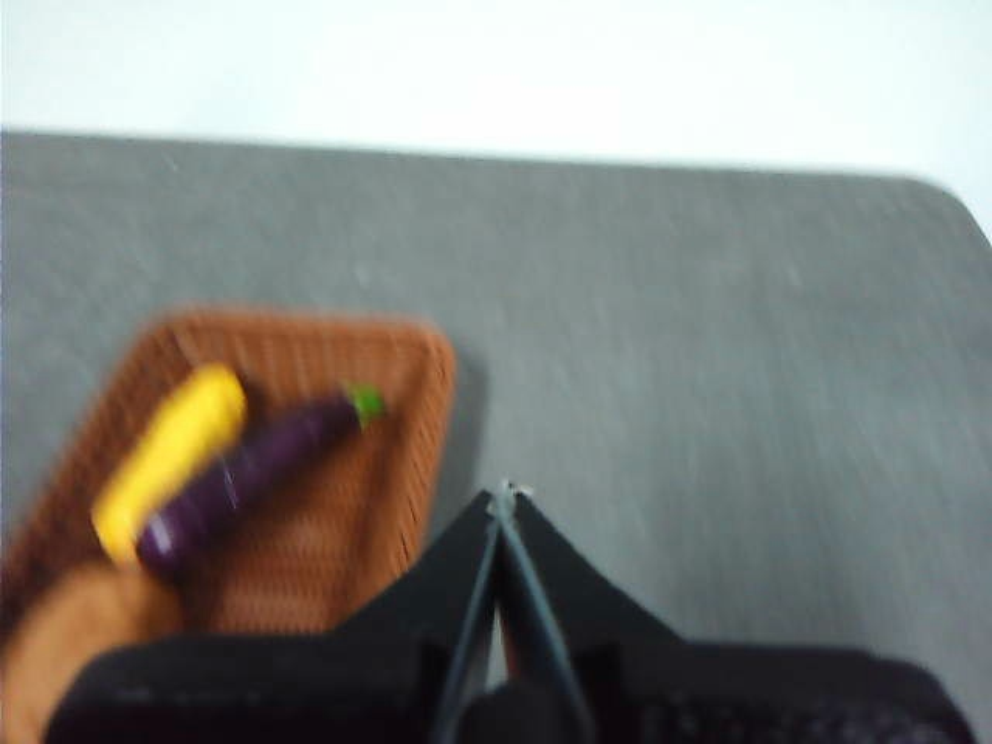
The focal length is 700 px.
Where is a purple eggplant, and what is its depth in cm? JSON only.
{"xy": [242, 473], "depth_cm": 34.2}
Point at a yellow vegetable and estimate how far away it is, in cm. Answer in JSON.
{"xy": [197, 422], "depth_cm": 38.0}
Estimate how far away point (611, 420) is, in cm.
46.3
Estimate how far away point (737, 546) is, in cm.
40.8
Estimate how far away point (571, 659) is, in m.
0.073
